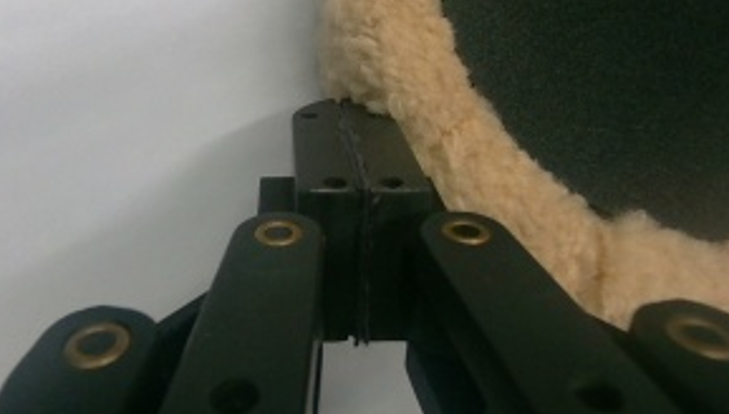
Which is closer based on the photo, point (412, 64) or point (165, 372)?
point (165, 372)

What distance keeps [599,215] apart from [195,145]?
0.360 ft

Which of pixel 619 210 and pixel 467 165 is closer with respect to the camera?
pixel 467 165

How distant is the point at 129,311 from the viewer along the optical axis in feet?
0.208

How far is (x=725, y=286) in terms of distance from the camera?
16.1 cm

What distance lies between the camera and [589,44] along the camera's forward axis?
0.159m

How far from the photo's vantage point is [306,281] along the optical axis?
69 millimetres

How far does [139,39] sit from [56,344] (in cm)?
9.5

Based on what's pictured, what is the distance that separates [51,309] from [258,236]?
0.070 m

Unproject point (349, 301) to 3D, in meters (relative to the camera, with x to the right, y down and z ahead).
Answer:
(-0.003, 0.015, 0.092)

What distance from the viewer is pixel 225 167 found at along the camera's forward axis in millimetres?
133

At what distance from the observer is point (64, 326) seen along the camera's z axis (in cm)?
6.0

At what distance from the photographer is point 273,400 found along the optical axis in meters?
0.053

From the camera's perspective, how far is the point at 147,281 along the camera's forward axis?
124 millimetres

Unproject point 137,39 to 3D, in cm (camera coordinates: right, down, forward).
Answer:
(-5.7, -4.2, 13.0)

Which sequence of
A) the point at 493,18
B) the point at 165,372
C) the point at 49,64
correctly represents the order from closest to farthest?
1. the point at 165,372
2. the point at 49,64
3. the point at 493,18

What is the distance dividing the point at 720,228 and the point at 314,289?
0.479 feet

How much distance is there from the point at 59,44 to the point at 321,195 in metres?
0.086

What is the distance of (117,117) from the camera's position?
0.126 m

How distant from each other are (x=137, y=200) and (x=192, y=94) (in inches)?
1.17

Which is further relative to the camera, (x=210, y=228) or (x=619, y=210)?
(x=619, y=210)

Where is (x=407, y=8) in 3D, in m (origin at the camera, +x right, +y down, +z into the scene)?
(0.010, -0.048, 0.132)

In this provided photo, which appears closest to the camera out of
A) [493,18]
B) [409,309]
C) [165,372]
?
[165,372]
